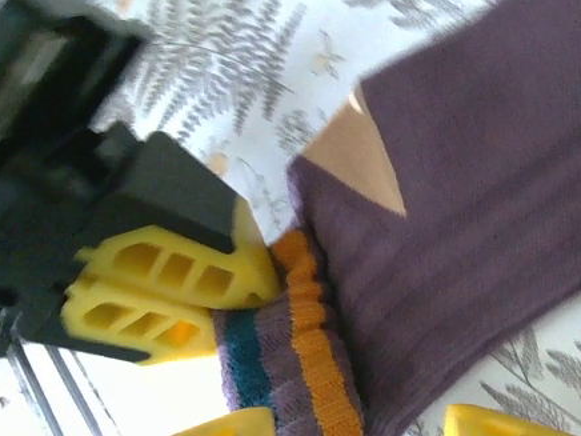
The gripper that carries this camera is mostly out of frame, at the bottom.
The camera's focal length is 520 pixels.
Operator: How big is the sideways gap from the hand to the sock seen at 519,156, and which way?
[a] left 48 mm
[b] right 48 mm
Robot: [b]
Operator: Along the line the hand is pointing, how far ahead of the fingertips does the sock seen at 519,156 lie?
[a] 197 mm
[b] 48 mm
[c] 76 mm
[d] 123 mm
Robot: [c]
Operator: In the wrist camera, up or down from the end effector centerline, how far is the sock seen at 519,156?
[a] up 28 mm
[b] down 28 mm
Robot: [a]
